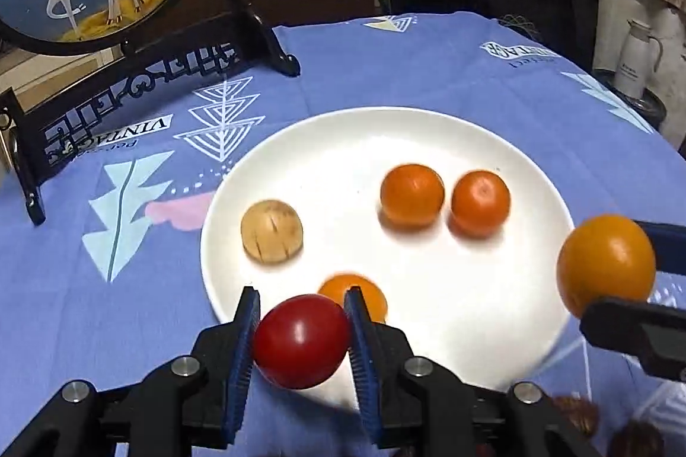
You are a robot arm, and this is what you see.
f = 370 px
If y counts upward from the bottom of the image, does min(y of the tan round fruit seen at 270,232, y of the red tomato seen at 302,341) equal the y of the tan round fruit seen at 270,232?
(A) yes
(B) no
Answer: (B) no
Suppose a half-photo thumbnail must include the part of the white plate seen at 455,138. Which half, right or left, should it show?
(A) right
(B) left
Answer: (A) right
